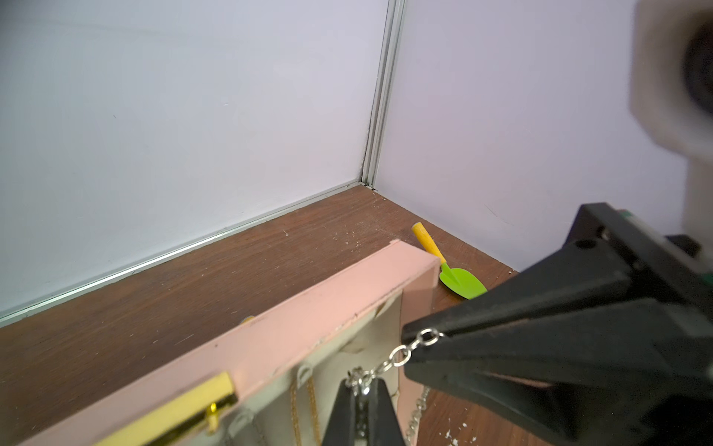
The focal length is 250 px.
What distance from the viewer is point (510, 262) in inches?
23.24

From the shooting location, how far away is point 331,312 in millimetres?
97

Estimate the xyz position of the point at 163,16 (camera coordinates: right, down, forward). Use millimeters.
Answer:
(-242, -262, 313)

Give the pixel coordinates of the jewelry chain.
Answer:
[399, 356]

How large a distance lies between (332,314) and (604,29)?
1.937 feet

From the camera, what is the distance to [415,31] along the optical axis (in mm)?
558

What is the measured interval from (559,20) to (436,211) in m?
0.392

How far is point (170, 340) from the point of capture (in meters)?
0.318

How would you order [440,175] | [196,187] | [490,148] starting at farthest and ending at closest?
[440,175] > [490,148] > [196,187]

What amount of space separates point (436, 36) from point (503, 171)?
307 mm

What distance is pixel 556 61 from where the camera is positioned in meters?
0.431

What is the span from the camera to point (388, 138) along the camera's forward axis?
27.23 inches

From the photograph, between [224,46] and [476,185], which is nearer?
[224,46]

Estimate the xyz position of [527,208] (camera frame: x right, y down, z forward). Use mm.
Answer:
(362, -61, 531)

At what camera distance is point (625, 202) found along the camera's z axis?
1.417ft

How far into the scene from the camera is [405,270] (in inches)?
4.70

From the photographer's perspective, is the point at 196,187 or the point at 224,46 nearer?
the point at 224,46

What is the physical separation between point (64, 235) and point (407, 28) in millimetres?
717
